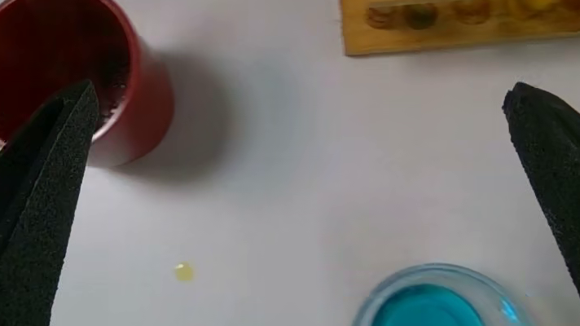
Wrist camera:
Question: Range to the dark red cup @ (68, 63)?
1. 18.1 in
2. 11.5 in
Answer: 2. 11.5 in

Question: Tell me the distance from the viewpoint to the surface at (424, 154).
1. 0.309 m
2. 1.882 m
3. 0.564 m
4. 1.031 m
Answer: 1. 0.309 m

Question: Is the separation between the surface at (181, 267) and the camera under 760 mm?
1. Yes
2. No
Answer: 1. Yes

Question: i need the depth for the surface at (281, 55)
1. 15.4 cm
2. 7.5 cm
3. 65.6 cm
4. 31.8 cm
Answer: 4. 31.8 cm

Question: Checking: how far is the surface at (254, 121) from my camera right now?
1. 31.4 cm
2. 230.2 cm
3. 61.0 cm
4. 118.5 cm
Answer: 1. 31.4 cm

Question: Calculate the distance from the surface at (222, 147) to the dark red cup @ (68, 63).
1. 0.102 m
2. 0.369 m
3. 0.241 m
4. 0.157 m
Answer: 1. 0.102 m

